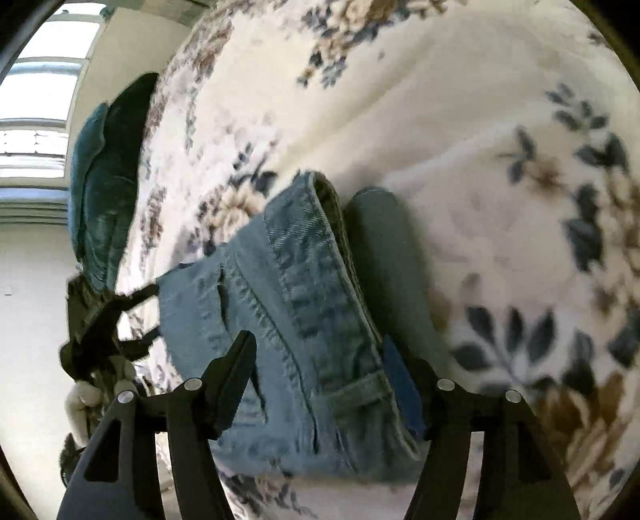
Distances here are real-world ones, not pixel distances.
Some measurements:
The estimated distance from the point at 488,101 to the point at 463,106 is 22 millimetres.
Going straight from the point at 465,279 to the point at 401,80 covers 174 millimetres.
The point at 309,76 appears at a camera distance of 222 millimetres.
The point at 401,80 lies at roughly 159 millimetres from the camera.
